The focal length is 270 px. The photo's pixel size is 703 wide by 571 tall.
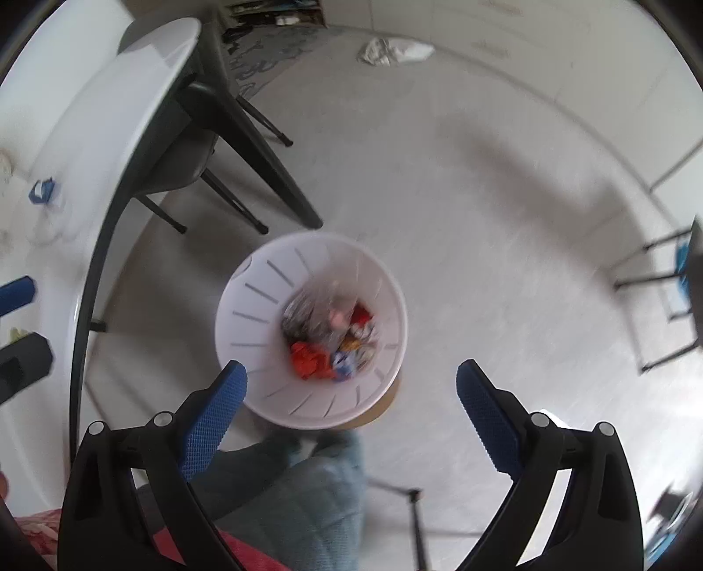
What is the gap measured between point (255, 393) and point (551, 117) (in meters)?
1.682

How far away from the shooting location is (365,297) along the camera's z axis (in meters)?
0.499

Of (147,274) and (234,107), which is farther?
(147,274)

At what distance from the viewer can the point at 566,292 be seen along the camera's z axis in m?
0.764

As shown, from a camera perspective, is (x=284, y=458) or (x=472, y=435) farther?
(x=472, y=435)

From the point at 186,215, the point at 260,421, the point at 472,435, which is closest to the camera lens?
the point at 472,435

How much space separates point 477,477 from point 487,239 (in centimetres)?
83.8

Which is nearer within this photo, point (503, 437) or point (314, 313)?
point (503, 437)

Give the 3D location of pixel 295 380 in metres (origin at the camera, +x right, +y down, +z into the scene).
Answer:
(-0.100, 0.164, 0.462)

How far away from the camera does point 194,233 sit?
101.4 centimetres

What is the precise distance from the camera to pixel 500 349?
0.771 metres

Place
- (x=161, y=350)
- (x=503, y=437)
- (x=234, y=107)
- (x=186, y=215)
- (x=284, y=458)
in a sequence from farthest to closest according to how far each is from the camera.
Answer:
(x=186, y=215) → (x=161, y=350) → (x=284, y=458) → (x=234, y=107) → (x=503, y=437)

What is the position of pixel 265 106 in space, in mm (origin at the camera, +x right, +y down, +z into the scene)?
(-443, -942, 1115)

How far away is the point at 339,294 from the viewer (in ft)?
1.676

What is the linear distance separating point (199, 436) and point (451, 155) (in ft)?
3.673

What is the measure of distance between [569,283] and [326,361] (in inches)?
35.93

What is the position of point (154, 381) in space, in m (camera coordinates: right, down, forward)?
(-0.873, 0.406, 0.919)

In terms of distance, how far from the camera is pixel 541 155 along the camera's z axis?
872 millimetres

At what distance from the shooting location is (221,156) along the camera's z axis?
108.1cm

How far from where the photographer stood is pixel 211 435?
3.05 inches

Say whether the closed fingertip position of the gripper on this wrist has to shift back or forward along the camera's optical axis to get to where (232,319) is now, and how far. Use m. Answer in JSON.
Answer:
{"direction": "forward", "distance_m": 0.246}

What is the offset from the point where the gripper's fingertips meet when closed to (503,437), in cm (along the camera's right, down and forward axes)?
(4.9, 1.2, -6.1)

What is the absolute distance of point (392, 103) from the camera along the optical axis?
101.1 centimetres

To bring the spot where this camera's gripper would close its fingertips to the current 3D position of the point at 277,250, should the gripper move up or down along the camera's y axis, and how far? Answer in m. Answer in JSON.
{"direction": "up", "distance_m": 0.092}

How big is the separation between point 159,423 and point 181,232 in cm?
122.2

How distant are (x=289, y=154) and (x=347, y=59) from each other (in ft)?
2.599

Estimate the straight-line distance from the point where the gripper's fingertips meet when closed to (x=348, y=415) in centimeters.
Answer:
19.7
